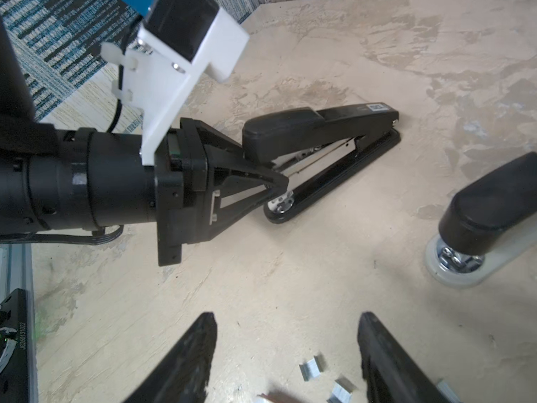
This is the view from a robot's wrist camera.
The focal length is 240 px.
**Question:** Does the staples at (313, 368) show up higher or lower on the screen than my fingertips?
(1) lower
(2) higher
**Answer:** (1)

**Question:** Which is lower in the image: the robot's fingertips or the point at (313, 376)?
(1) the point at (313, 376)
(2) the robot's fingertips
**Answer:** (1)

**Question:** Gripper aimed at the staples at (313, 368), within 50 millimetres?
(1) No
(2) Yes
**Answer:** (1)

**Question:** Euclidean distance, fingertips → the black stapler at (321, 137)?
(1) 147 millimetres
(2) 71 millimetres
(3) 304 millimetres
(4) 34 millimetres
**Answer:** (1)

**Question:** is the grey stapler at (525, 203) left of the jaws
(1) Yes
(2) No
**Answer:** (2)

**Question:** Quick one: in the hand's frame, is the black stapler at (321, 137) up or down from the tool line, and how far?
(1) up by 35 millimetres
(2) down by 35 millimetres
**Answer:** (1)

